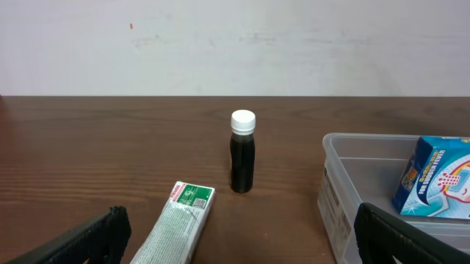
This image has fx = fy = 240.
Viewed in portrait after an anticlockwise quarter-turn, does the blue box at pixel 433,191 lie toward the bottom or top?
Top.
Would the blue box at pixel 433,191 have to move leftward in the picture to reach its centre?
Yes.
